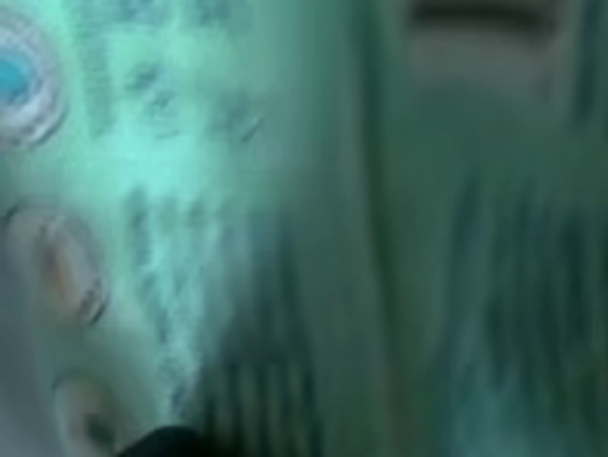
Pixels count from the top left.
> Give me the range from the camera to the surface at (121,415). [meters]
Around 0.103 m.
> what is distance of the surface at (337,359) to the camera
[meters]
0.087 m.
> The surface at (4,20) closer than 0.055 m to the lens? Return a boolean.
false
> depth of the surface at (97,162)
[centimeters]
9.5 cm.
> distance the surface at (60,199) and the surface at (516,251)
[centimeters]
Roughly 4.4 cm.
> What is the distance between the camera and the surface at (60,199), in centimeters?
Around 9.8 cm.
